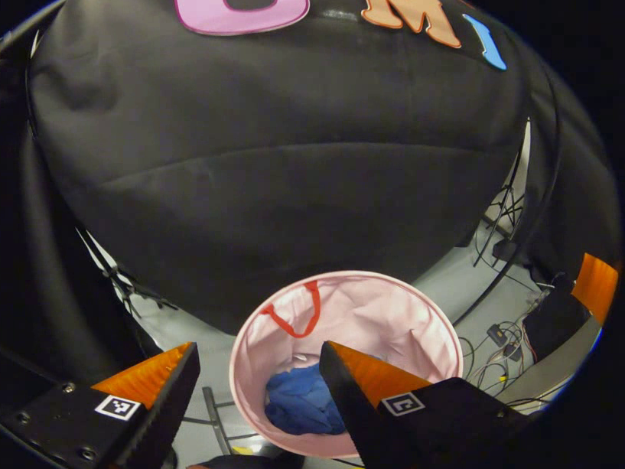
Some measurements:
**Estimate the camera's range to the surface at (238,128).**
About 417 mm from the camera.

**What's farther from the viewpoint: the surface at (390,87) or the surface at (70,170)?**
The surface at (390,87) lies farther out.

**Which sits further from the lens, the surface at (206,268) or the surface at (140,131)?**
The surface at (206,268).

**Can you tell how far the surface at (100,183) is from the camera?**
It's roughly 356 mm from the lens.

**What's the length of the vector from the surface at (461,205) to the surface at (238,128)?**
About 631 mm.

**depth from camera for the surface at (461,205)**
Maybe 622 mm.

